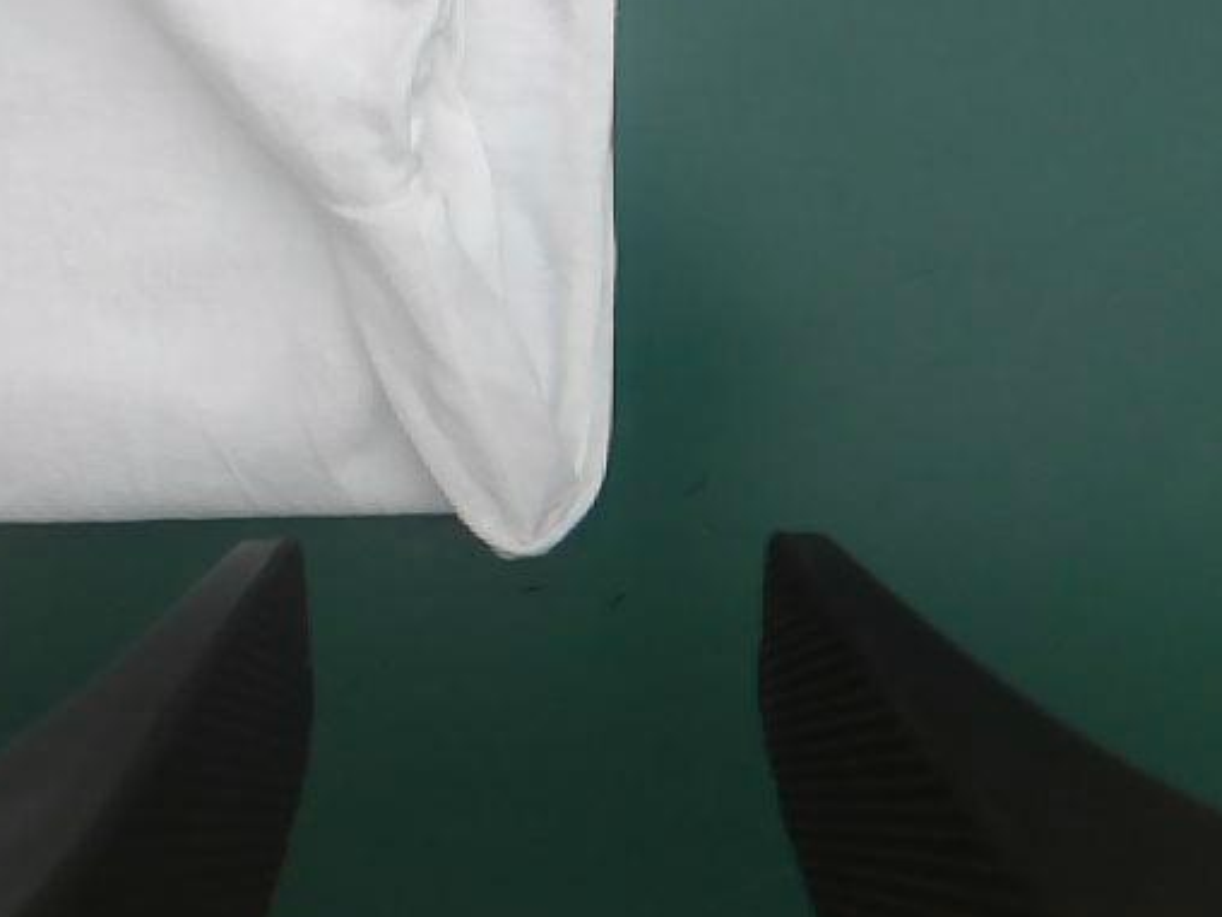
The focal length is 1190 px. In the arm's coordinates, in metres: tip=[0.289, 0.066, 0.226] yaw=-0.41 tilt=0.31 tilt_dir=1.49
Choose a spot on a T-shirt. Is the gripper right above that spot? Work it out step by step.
T-shirt: at (511, 477)
Spot straight below the gripper: (575, 413)
Gap right in the image ≈ -0.014 m
Gap up in the image ≈ -0.015 m
Image right, in the arm's axes = (cos(yaw), sin(yaw)) = (cos(-0.41), sin(-0.41)) = (0.917, -0.399)
Image up, in the arm's axes = (-sin(yaw), cos(yaw)) = (0.399, 0.917)
Move = gap right × image right + gap up × image up = -0.014 × (0.917, -0.399) + (-0.015) × (0.399, 0.917) = (-0.019, -0.008) m
Goal = tip + move = (0.289, 0.066) + (-0.019, -0.008) = (0.270, 0.058) m
Length of the move = √((-0.019)² + (-0.008)²) = 0.021 m
Lined up (within 0.02 m)? 0.021 ≥ 0.02, so no
